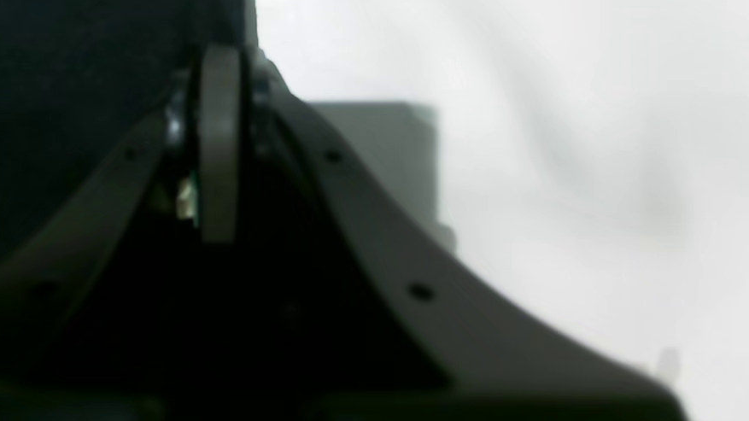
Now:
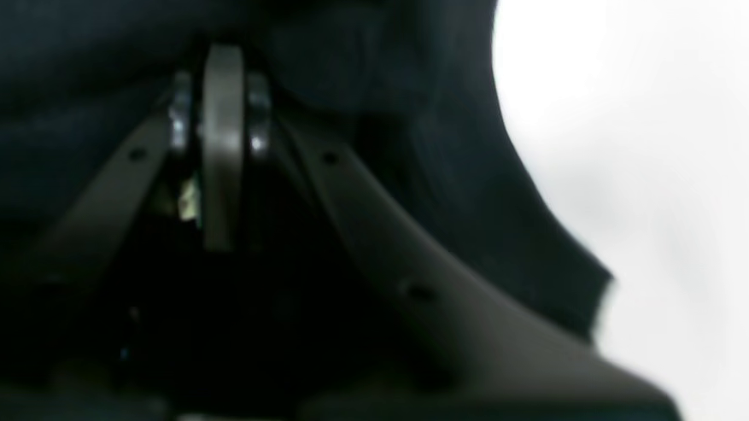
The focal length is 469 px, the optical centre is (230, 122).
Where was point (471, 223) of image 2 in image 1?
out of view
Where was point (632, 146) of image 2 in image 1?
out of view
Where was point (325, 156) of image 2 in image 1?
on the gripper
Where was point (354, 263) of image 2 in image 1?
on the gripper
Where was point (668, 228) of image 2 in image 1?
out of view
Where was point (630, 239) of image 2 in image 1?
out of view
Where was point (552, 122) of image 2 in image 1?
out of view
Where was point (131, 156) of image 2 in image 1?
on the gripper
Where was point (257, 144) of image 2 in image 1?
moved
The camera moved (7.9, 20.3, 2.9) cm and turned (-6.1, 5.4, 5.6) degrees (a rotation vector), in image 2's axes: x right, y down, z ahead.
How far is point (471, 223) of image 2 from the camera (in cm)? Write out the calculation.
Same point in image 1: out of view, so can't triangulate
Estimated depth ≈ 12.5 cm
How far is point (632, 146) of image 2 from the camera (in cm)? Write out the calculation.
Same point in image 1: out of view, so can't triangulate
Estimated depth ≈ 12.8 cm
